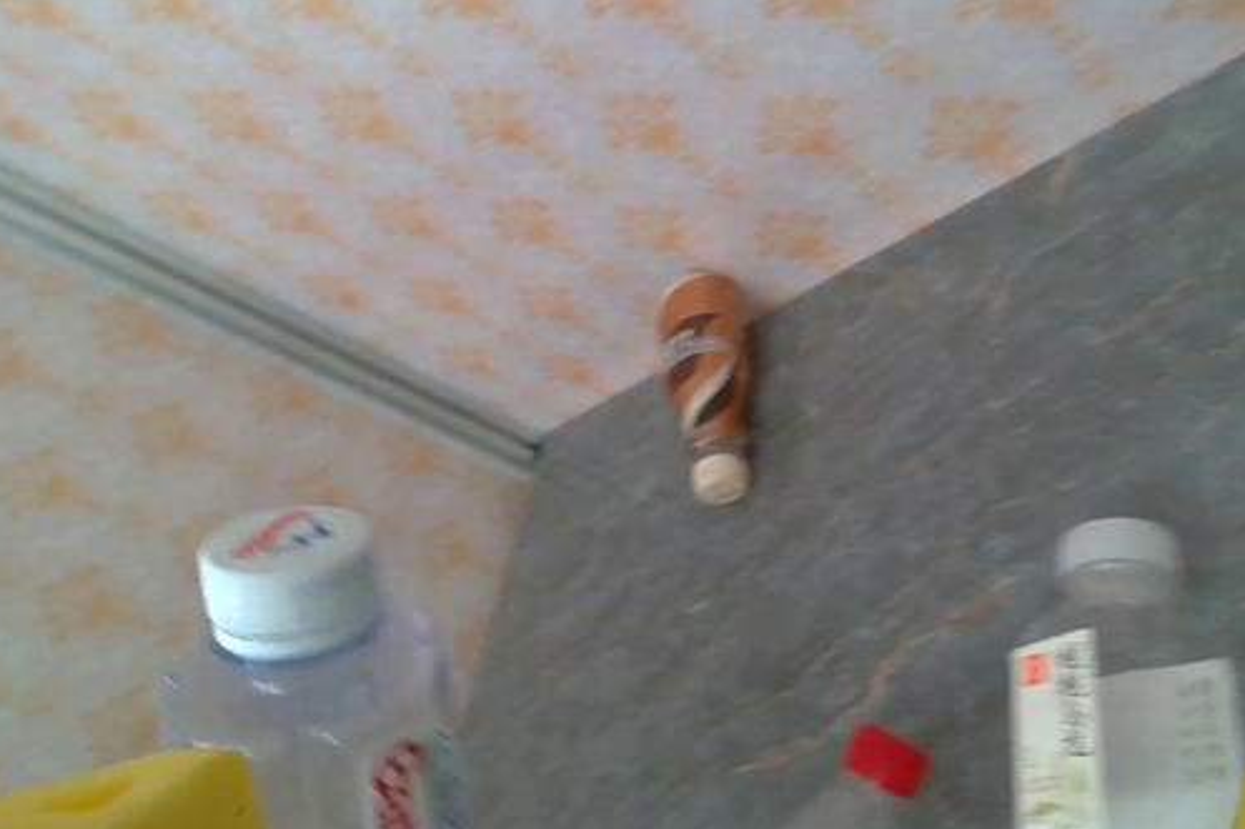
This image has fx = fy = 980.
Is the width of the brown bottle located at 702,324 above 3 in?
No
